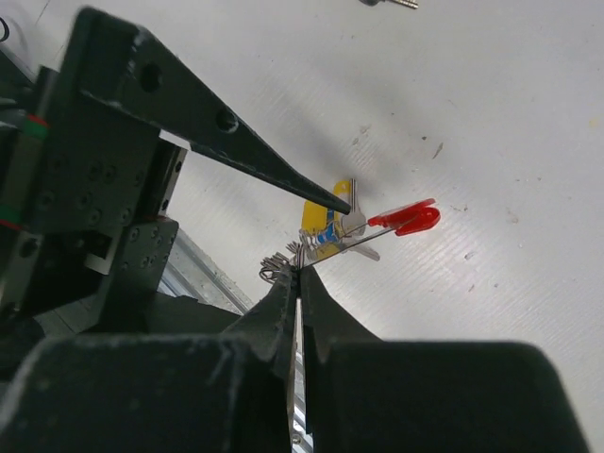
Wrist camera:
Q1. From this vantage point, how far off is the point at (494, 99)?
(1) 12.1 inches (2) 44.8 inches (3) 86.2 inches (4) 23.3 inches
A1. 1

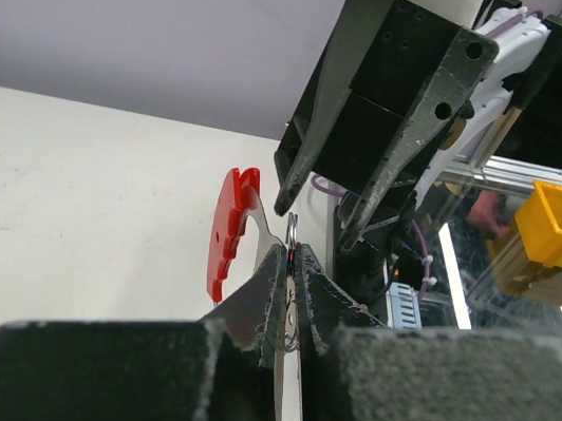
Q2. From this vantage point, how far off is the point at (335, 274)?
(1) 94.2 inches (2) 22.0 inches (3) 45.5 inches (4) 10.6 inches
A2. 2

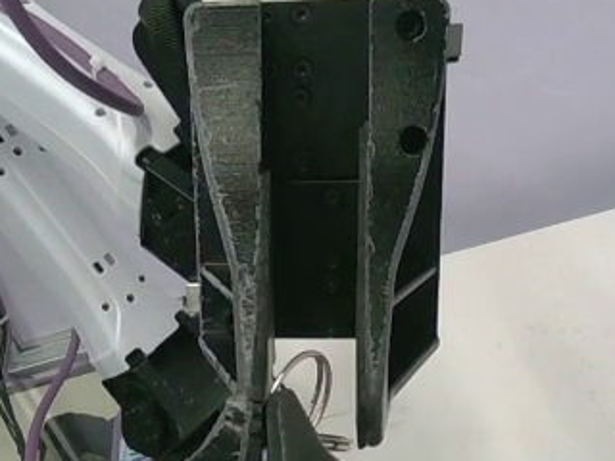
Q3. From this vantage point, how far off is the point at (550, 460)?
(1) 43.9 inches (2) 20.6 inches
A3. 2

